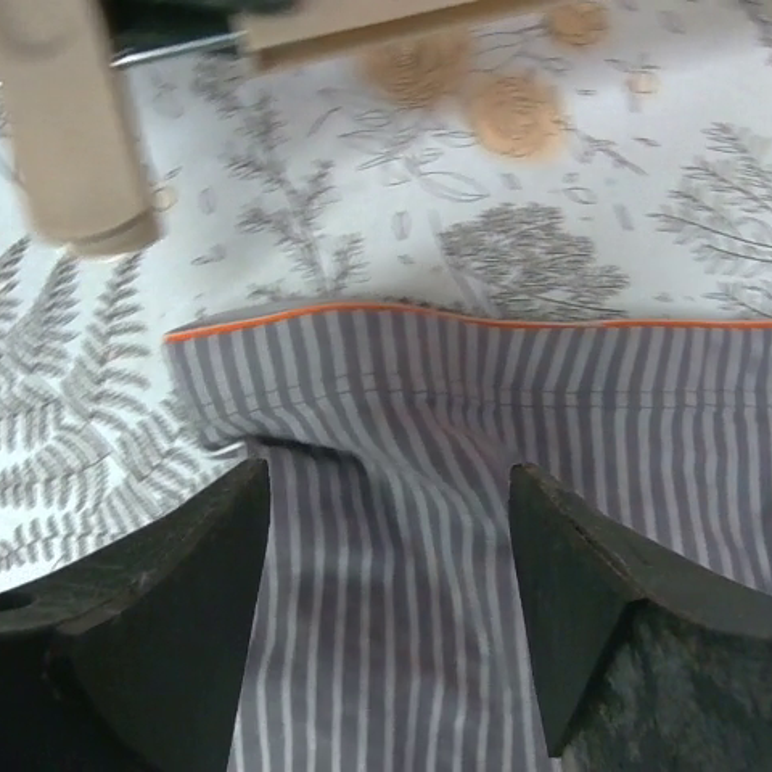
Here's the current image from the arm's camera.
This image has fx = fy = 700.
### If the gripper must move away from the striped underwear at (603, 418), should it shift left or right in this view?
left

### From which side should air be blown at the striped underwear at (603, 418) to move it toward the photo's middle, right or left?
right

### Does the orange-trimmed waistband at (603, 327) appear somewhere other than left of the photo's centre?
yes

